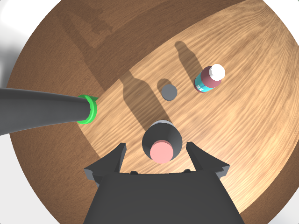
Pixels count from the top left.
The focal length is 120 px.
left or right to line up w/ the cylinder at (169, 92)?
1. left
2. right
2
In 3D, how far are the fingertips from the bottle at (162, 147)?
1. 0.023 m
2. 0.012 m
1
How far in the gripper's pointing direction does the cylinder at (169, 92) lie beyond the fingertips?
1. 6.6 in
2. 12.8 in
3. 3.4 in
1
